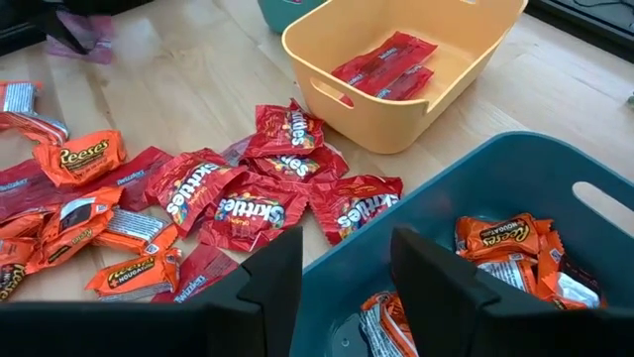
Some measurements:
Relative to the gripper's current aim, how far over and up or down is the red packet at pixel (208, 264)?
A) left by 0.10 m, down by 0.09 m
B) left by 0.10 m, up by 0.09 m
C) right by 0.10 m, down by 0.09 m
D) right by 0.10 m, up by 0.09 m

A

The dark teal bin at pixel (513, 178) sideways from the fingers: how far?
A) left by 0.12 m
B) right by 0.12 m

B

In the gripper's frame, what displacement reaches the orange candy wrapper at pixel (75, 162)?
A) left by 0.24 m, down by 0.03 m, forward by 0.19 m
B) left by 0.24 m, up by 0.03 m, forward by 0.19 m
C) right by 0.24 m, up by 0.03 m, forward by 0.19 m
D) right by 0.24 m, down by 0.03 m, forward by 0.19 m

A

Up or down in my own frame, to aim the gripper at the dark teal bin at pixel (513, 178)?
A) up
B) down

B

